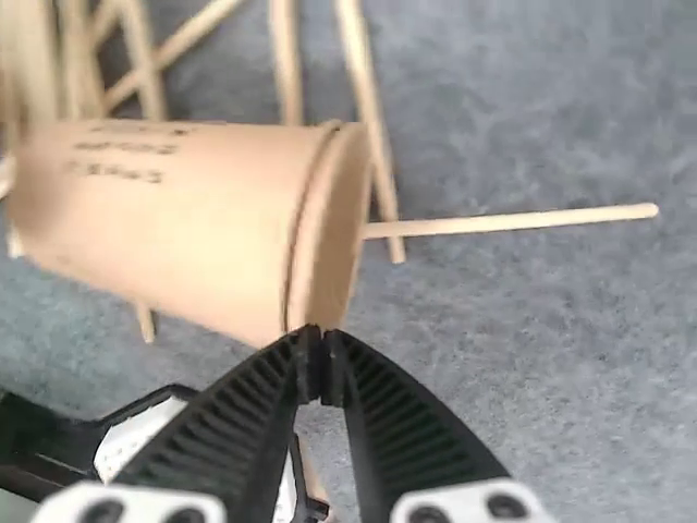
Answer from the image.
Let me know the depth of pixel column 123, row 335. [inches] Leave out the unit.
9.2
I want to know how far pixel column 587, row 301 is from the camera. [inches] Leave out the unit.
8.4
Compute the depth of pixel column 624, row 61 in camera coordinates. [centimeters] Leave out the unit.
16.5
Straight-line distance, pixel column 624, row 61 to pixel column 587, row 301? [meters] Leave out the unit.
0.097
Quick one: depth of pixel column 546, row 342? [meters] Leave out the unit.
0.224
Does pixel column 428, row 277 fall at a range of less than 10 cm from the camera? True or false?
False.
